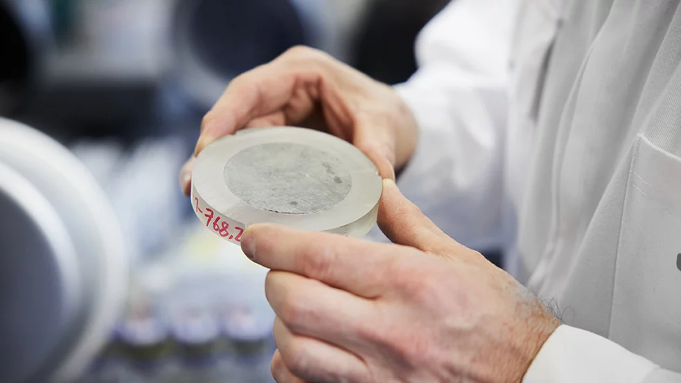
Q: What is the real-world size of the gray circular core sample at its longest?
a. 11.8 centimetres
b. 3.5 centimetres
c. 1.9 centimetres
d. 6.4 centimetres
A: d
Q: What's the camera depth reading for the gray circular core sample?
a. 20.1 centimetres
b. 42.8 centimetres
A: b
